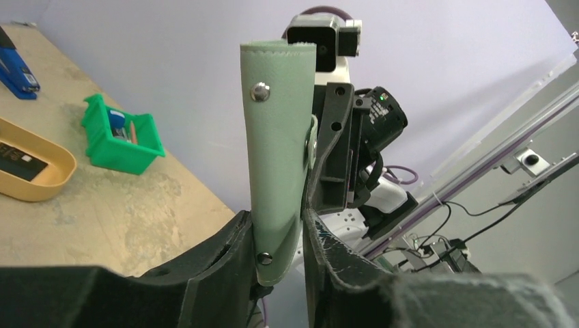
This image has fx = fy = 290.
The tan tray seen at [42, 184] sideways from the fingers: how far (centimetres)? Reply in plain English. Laterally, the tan tray seen at [42, 184] lies away from the gripper tips by 35.1 centimetres left.
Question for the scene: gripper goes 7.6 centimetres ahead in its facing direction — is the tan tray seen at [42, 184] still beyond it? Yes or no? yes
